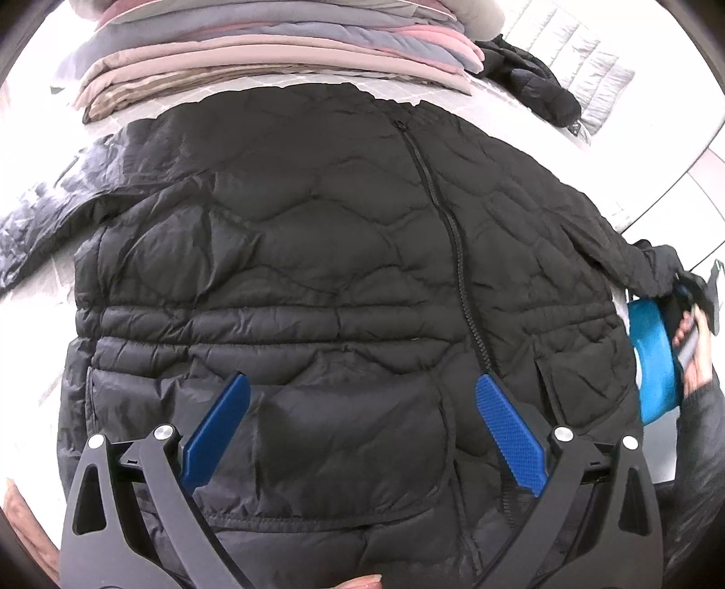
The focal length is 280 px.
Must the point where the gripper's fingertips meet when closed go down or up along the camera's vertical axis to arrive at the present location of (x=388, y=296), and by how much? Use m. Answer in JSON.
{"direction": "up", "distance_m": 0.035}

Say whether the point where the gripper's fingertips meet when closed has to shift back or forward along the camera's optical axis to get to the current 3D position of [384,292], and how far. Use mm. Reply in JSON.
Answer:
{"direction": "forward", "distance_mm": 55}

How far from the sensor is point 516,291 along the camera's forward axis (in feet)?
0.75

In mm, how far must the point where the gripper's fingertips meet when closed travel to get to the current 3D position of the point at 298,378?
38

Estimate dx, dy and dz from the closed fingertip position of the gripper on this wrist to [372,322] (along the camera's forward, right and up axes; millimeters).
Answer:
(41, 8, 18)

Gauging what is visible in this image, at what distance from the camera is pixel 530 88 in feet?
2.37

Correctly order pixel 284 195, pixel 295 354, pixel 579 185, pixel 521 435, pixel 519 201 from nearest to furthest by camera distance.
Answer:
1. pixel 521 435
2. pixel 295 354
3. pixel 284 195
4. pixel 519 201
5. pixel 579 185

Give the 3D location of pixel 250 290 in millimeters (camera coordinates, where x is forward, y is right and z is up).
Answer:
(160, -66, 3)

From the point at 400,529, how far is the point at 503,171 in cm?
42.5

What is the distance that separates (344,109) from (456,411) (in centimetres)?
34.0

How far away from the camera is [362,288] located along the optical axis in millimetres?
182

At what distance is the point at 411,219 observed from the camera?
0.22 meters

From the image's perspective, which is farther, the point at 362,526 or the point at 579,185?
the point at 579,185

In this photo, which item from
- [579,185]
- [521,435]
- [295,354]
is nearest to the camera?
[521,435]

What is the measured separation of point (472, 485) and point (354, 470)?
0.264 feet

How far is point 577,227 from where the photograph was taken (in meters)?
0.32

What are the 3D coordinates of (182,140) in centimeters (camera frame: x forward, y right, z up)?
(18.0, -15.5, 13.6)

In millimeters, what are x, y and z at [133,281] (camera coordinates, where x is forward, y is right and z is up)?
(134, -144, 9)

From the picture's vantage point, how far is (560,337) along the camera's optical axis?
0.22 metres

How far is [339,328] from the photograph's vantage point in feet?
0.54

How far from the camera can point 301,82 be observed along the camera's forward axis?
362 millimetres

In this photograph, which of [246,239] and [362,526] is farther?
[246,239]

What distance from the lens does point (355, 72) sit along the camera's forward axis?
41.9 cm

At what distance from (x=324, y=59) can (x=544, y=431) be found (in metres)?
0.57

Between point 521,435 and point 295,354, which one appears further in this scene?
point 295,354

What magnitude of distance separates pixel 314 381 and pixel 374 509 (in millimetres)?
77

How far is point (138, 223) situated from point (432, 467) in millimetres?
242
